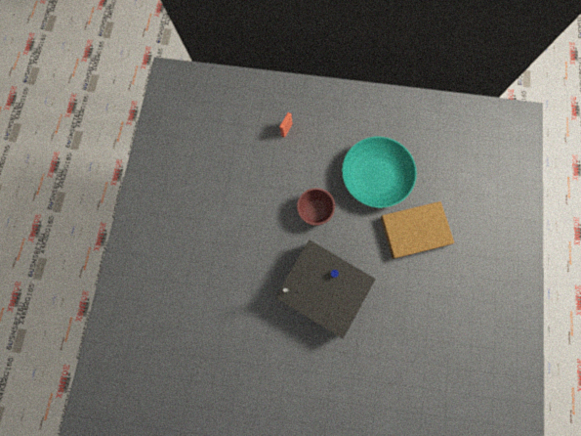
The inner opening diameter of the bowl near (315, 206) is 78 mm.
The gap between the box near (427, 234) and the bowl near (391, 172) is 18 mm.
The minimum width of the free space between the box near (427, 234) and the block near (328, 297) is 69 mm.
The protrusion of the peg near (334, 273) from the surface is 18 mm.
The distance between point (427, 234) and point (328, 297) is 270 mm.
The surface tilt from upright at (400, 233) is 90 degrees.
